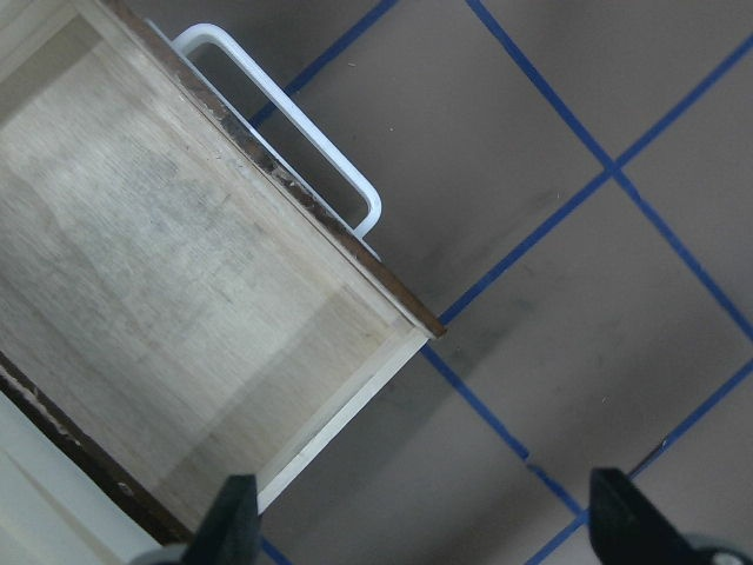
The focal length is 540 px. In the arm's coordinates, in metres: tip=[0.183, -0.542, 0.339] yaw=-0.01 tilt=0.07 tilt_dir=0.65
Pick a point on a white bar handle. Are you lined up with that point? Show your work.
White bar handle: at (200, 34)
Spot straight below the gripper: (382, 355)
Error right in the picture: about -0.112 m
Error up in the picture: about 0.207 m
Picture right, in the arm's axes = (cos(yaw), sin(yaw)) = (cos(-0.01), sin(-0.01)) = (1.000, -0.010)
Picture up, in the arm's axes = (-sin(yaw), cos(yaw)) = (0.010, 1.000)
Move = error right * picture right + error up * picture up = -0.112 * (1.000, -0.010) + 0.207 * (0.010, 1.000) = (-0.110, 0.208) m
Goal = tip + move = (0.183, -0.542) + (-0.110, 0.208) = (0.073, -0.334) m
Distance to move = sqrt((-0.110)^2 + 0.208^2) = 0.235 m
Lined up (within 0.02 m)? 0.235 >= 0.02, so no
